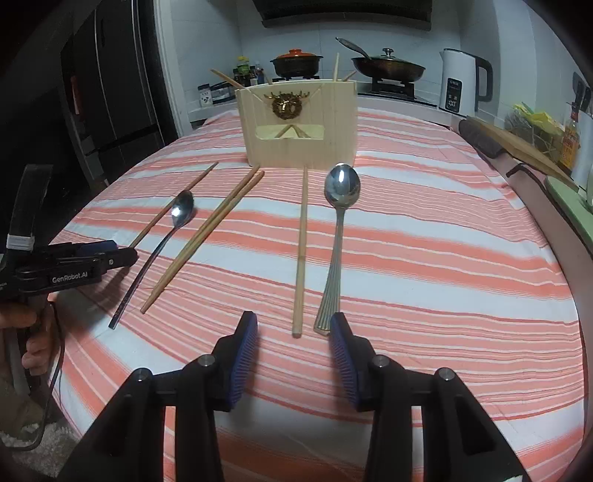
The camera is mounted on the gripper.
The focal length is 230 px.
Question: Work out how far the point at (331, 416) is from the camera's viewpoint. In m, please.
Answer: approx. 0.098 metres

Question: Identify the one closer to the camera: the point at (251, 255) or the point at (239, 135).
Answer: the point at (251, 255)

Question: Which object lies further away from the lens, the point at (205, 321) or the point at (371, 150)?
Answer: the point at (371, 150)

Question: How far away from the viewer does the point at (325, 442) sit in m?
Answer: approx. 0.088 metres

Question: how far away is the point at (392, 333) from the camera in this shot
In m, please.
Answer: approx. 0.130 metres

